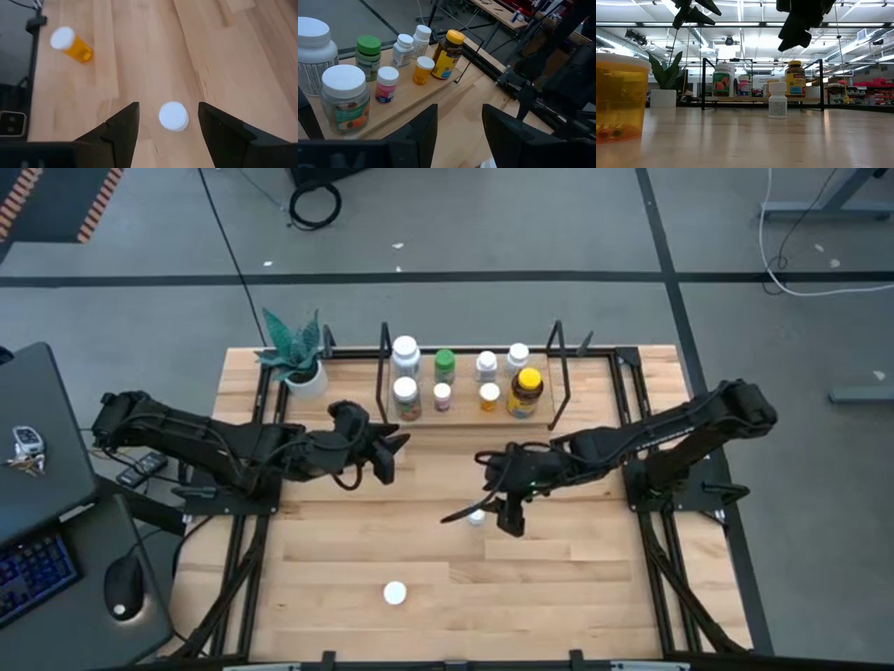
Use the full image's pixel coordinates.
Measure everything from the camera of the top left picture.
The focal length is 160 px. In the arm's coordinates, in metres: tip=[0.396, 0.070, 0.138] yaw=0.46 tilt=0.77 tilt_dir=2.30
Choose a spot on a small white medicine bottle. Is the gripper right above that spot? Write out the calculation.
Small white medicine bottle: pixel (173, 115)
Going straight down, the gripper lands at: (182, 121)
Gap right in the image ≈ -0.010 m
Gap up in the image ≈ 0.007 m
Image right, in the arm's axes = (cos(yaw), sin(yaw)) = (cos(0.46), sin(0.46)) = (0.896, 0.444)
Image up, in the arm's axes = (-sin(yaw), cos(yaw)) = (-0.444, 0.896)
Move = gap right × image right + gap up × image up = -0.010 × (0.896, 0.444) + 0.007 × (-0.444, 0.896) = (-0.012, 0.002) m
New position = tip + move = (0.396, 0.070) + (-0.012, 0.002) = (0.384, 0.072) m
Length of the move = √((-0.012)² + 0.002²) = 0.012 m
Lined up (within 0.02 m)? 0.012 < 0.02, so yes
